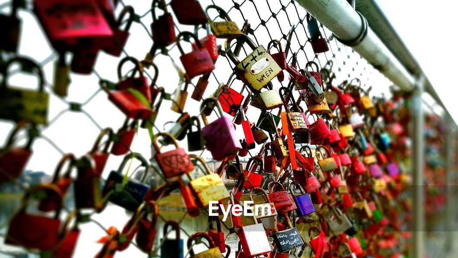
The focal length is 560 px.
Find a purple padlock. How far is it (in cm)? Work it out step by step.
Pixel: (219, 133)
Opposite edges: (207, 98), (228, 158)
Size in the image = √((228 − 207)² + (158 − 98)²) = 64 px
True size ≈ 7.8 cm
Distance = focal length × true size / size in the image = 560 × 7.8 / 64 = 68.2 cm
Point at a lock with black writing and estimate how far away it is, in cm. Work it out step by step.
Pixel: (254, 65)
Opposite edges: (229, 39), (268, 82)
Size in the image = √((268 − 229)² + (82 − 39)²) = 58 px
True size ≈ 8.2 cm
Distance = focal length × true size / size in the image = 560 × 8.2 / 58 = 79.2 cm
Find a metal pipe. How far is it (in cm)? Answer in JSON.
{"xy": [418, 204], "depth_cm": 204.2}
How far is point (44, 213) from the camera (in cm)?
54.9
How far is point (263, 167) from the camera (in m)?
0.84
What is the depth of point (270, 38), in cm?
86.6
